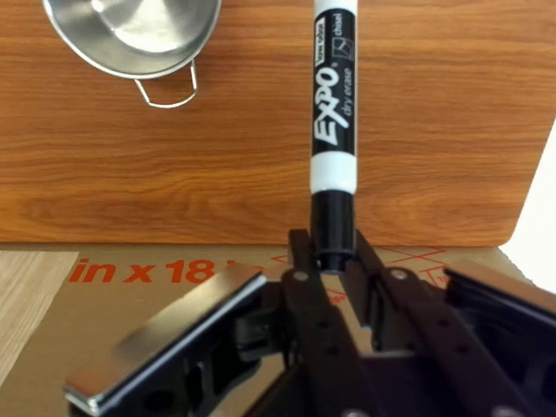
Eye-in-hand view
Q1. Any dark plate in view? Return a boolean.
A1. False

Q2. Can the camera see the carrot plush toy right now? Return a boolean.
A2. False

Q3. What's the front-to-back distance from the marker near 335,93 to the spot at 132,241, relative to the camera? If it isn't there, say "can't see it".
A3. Roughly 19.7 cm farther from the camera.

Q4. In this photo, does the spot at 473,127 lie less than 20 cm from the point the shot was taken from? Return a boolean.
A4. False

